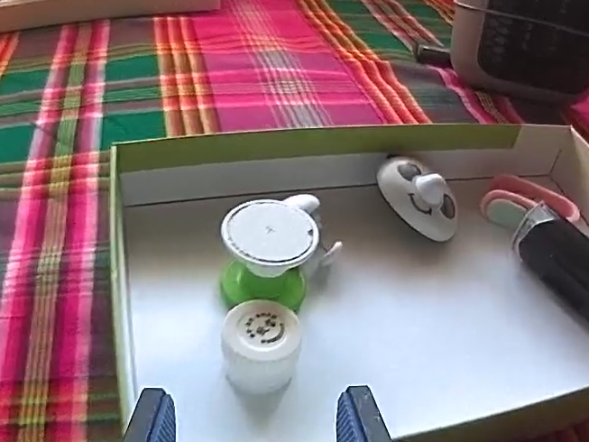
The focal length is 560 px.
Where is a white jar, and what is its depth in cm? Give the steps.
Location: (262, 348)
Edge pixels: (261, 299), (261, 396)
Apparent span = 396 - 299 = 97 px
Real span ≈ 3.3 cm
Distance = focal length · real span / apparent span = 560 · 3.3 / 97 = 19.1 cm
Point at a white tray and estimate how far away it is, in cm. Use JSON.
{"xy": [435, 362], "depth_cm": 19.8}
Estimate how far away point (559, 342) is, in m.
0.21
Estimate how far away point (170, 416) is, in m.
0.11
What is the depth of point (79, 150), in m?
0.28
